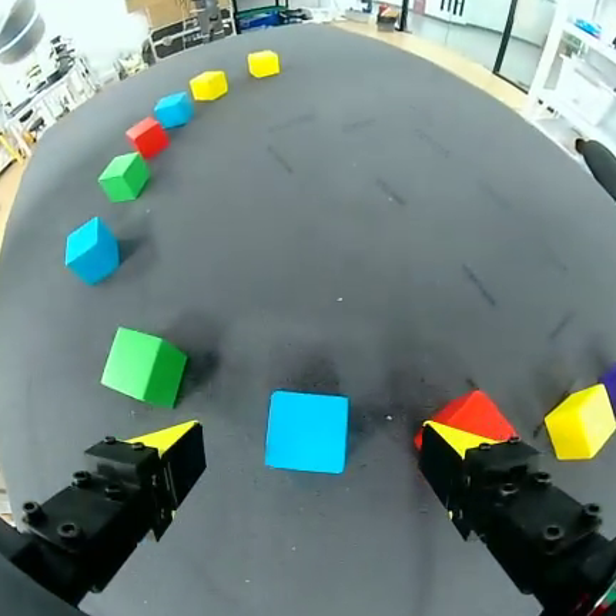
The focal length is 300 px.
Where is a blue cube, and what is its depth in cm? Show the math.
Pixel: (310, 429)
Opposite edges: (267, 428), (348, 436)
Span in pixels = √((348 − 267)² + (436 − 428)²) = 81 px
Actual span ≈ 3.0 cm
Distance = focal length × actual span / span in pixels = 300 × 3.0 / 81 = 11.1 cm
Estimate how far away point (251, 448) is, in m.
0.131
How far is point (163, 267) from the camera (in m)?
0.171
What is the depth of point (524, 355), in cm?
14.6
